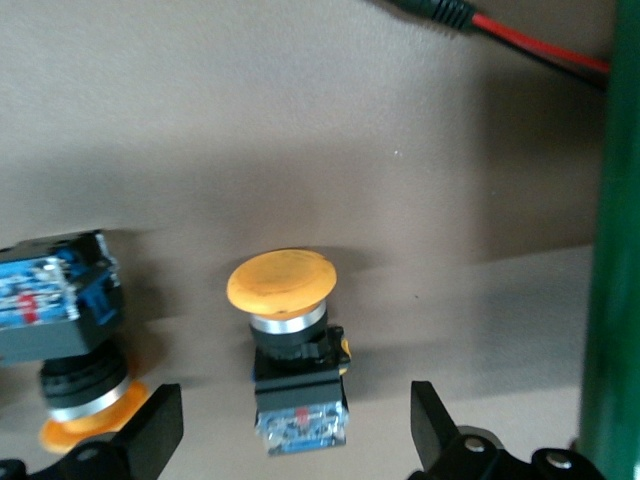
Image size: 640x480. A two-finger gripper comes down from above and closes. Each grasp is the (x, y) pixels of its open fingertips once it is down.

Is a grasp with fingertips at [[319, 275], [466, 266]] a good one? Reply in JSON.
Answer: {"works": false, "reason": "finger_hits_object"}

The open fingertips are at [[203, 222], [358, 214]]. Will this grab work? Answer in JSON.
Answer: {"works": false, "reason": "misses"}

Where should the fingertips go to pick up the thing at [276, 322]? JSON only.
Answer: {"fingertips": [[233, 348], [374, 335]]}

